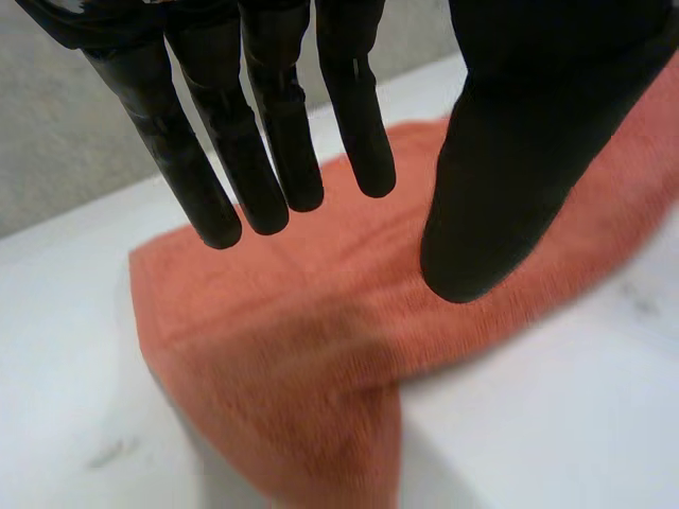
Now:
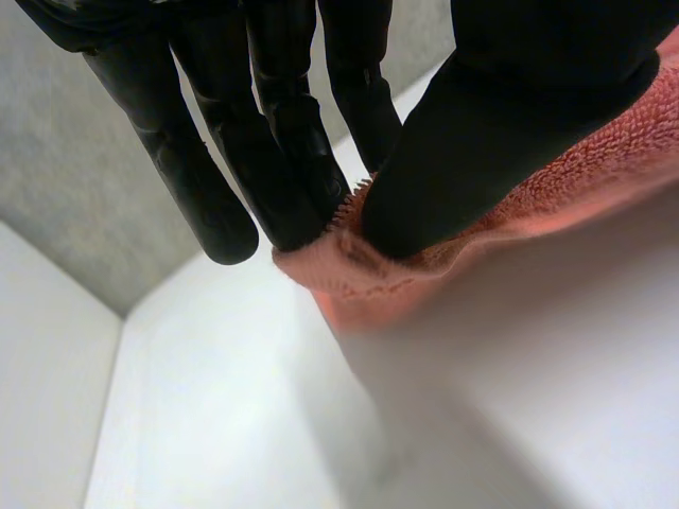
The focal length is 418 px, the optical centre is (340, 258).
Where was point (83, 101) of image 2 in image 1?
out of view
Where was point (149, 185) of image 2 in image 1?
[1, 131]
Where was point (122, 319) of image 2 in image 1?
out of view
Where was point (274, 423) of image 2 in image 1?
[27, 397]
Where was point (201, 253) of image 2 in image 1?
[50, 220]
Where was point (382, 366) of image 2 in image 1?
[156, 353]
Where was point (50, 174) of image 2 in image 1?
out of view
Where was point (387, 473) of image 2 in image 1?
[108, 455]
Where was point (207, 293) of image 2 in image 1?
[34, 259]
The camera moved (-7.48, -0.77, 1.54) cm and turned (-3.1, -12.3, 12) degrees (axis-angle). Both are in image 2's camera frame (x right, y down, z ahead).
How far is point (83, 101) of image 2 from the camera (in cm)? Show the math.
Same point in image 1: out of view, so can't triangulate
Depth by eye ≈ 59.1 cm
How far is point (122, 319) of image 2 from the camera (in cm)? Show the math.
Same point in image 1: out of view, so can't triangulate
Depth by eye ≈ 68.9 cm
